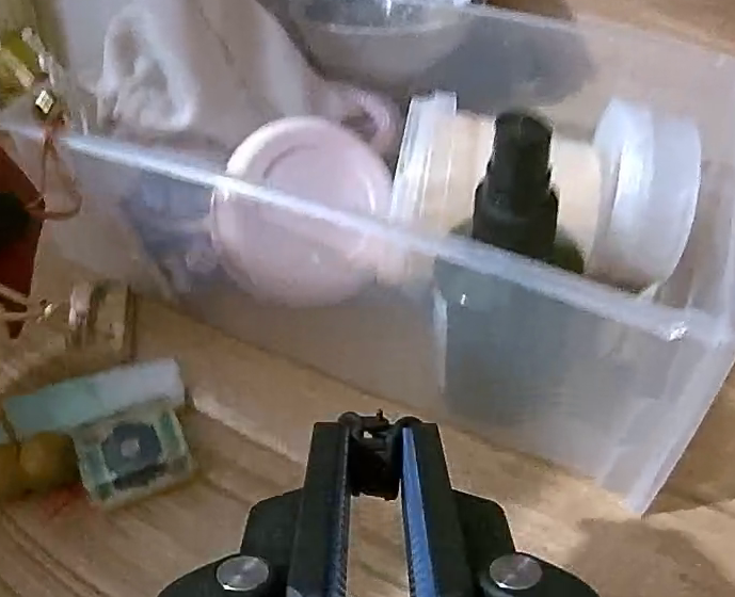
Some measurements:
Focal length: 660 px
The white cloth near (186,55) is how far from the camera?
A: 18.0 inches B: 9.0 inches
B
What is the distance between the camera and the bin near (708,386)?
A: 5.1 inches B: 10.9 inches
A
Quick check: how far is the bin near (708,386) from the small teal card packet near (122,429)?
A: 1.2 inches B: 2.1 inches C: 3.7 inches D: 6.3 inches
D
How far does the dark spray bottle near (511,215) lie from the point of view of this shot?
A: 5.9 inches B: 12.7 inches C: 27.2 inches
A
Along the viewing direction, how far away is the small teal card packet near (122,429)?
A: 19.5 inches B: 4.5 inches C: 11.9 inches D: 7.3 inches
D
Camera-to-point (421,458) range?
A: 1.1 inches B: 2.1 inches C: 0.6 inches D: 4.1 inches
D
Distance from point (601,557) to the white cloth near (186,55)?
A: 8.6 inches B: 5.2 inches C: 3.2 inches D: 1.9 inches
A
